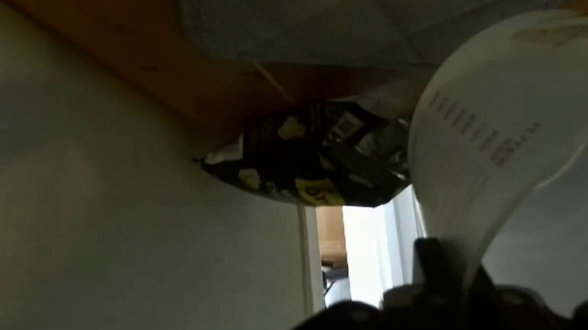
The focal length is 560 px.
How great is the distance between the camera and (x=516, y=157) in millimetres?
129

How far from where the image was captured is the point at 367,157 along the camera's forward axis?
384 millimetres

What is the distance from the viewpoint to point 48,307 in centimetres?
32.2

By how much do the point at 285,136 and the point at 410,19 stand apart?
136 mm

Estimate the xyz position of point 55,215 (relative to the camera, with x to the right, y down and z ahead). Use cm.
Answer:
(-14.0, 3.0, 34.2)

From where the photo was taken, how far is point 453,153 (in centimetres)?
15.4

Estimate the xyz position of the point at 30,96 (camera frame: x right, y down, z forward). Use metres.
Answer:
(-0.153, -0.039, 0.345)

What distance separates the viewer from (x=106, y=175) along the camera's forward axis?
38.4 centimetres

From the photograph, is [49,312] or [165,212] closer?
[49,312]

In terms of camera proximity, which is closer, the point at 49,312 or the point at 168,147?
the point at 49,312

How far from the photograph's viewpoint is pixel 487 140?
14.2 cm

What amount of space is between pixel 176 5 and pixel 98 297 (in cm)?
18.3

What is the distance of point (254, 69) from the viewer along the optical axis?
366 mm

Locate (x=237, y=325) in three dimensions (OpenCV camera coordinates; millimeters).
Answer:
(-47, 134, 462)

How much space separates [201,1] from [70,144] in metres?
0.14

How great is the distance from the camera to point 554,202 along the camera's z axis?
0.684 ft

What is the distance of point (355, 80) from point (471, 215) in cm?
25.5

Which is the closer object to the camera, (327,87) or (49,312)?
(49,312)

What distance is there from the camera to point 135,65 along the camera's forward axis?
0.35 meters

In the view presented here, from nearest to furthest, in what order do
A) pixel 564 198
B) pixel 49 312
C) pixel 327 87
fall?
pixel 564 198 → pixel 49 312 → pixel 327 87

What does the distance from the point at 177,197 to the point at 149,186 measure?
3.0cm

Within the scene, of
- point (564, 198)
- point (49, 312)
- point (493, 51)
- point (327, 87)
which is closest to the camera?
point (493, 51)

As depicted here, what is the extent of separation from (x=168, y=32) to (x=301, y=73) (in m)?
0.09
